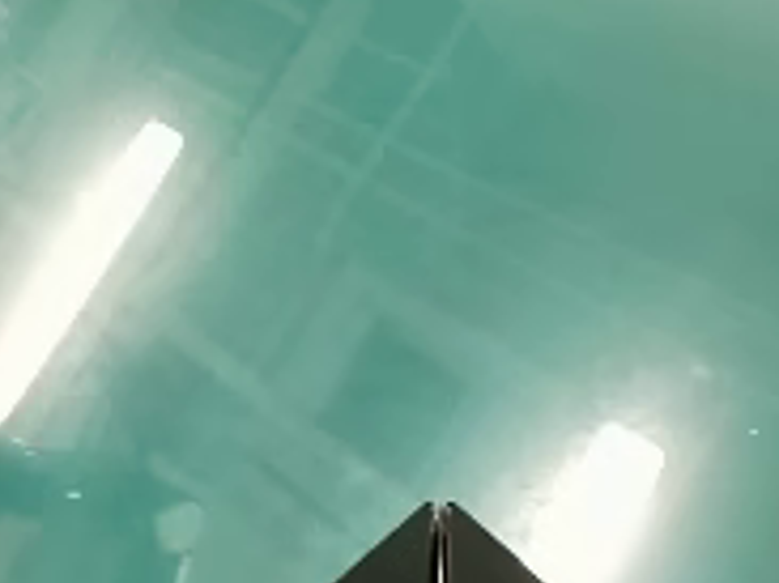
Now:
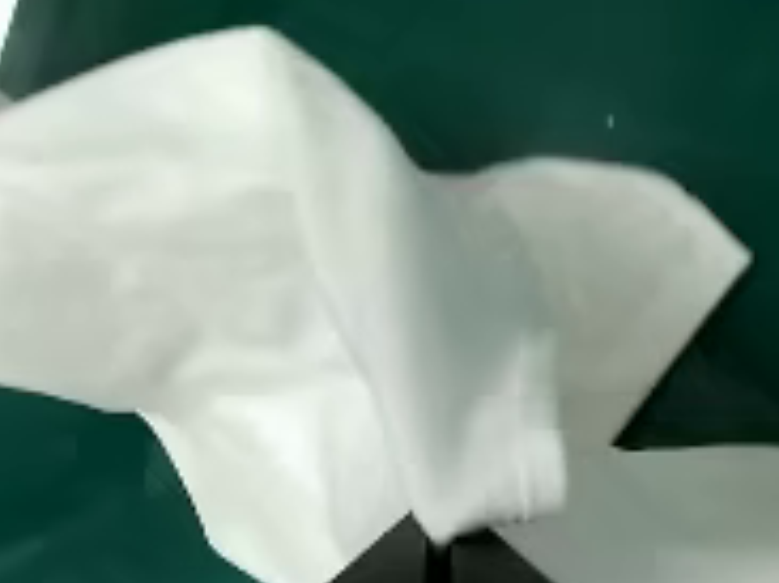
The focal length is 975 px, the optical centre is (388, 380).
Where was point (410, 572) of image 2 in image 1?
on the gripper
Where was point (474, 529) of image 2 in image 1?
on the gripper
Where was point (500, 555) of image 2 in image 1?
on the gripper
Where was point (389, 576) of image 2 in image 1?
on the gripper
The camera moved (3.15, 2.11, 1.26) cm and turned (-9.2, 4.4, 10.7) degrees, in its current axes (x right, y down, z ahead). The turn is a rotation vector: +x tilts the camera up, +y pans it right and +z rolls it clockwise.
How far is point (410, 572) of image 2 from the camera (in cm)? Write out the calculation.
Same point in image 1: it moves with the camera, so can't triangulate
Depth by eye ~ 13.5 cm
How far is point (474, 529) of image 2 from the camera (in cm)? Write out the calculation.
Same point in image 1: it moves with the camera, so can't triangulate
Depth by eye ~ 15.0 cm
